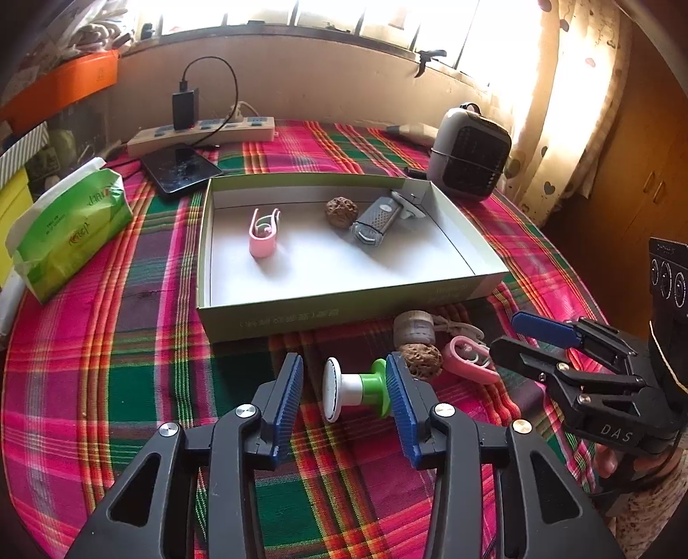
distance between pixel x=473, y=118 and the walnut at x=341, y=208 (m): 0.233
distance between the grey shaver at x=374, y=224 and the small fan heater at x=469, y=154 (m): 0.213
distance between the phone at x=181, y=169 and the green-and-white suction knob at x=357, y=393 (m): 0.311
distance between the pink clip at x=261, y=232 and the small jar at x=413, y=325 (m): 0.134
distance between pixel x=350, y=251 and the shallow cardboard box at x=344, y=297 (m): 0.083
distance between pixel x=513, y=172 and pixel x=199, y=259 (m): 0.601
depth to the shallow cardboard box at x=344, y=297 (m): 0.150
the small fan heater at x=469, y=154/pixel x=199, y=259 farther from lens: small fan heater at x=469, y=154
